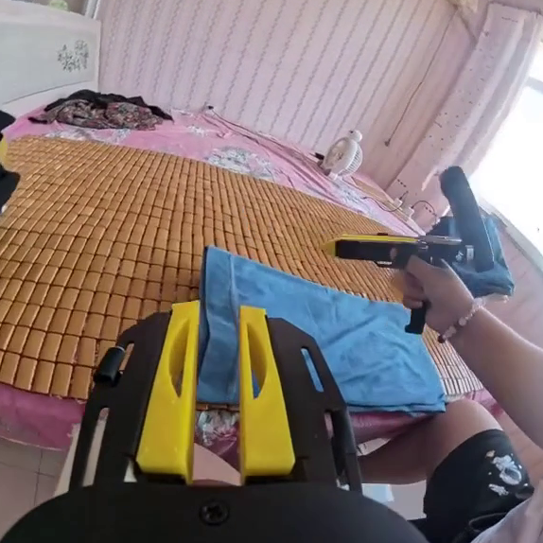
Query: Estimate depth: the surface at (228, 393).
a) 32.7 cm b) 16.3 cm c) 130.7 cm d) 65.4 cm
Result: a
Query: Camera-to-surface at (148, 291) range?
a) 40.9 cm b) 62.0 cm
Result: a
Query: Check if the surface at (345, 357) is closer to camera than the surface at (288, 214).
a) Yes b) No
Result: a
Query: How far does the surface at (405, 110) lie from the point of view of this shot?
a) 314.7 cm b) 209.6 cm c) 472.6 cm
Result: b
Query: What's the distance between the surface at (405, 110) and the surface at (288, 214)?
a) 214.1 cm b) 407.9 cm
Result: a
